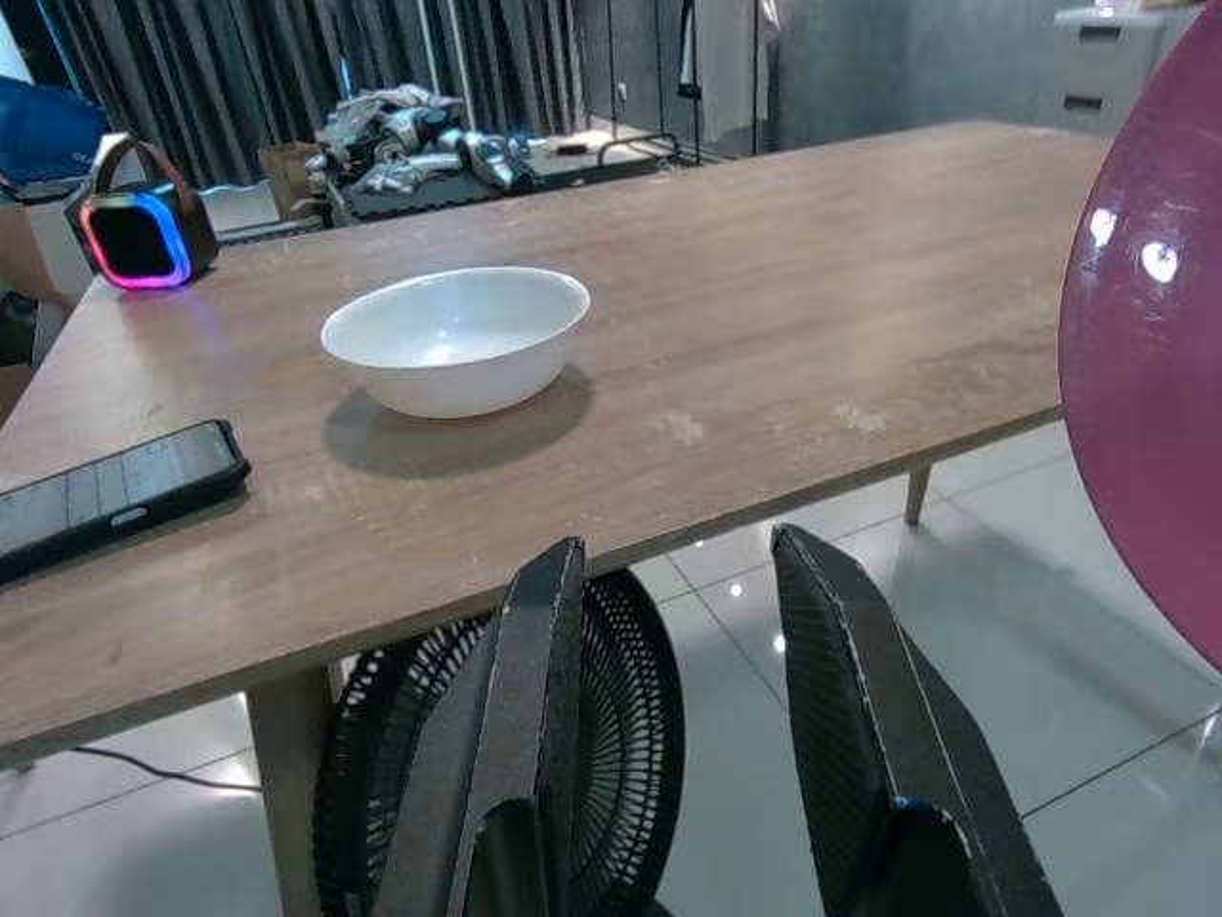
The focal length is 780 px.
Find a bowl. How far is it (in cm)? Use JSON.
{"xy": [453, 335], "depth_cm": 48.6}
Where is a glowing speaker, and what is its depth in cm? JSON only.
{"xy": [140, 235], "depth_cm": 65.8}
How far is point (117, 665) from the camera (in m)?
0.281
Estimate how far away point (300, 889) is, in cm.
45.0
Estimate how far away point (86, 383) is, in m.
0.517
